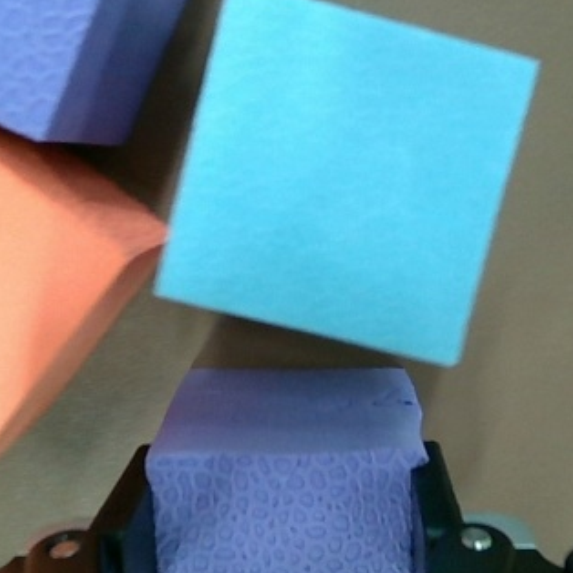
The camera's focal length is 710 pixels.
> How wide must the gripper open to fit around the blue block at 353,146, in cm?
5.8
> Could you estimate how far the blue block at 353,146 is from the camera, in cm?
13.0
